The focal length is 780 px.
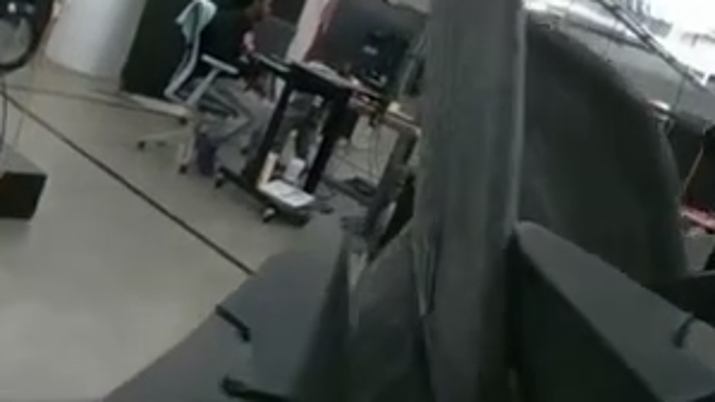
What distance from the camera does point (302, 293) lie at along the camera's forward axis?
0.265 feet

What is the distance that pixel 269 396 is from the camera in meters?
0.062

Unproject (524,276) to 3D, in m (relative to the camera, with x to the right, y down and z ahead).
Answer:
(0.020, 0.009, 0.093)

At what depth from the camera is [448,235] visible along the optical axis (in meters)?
0.097

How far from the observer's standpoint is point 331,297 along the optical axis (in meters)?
0.082

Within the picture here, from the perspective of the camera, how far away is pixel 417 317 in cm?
10.2

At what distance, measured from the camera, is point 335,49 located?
4709 millimetres

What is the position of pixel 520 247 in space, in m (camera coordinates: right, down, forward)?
(0.020, 0.006, 0.096)

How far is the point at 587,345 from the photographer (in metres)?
0.077

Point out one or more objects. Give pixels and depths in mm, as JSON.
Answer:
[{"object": "cap", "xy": [467, 161], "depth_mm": 96}]

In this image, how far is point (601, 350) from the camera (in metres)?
0.074
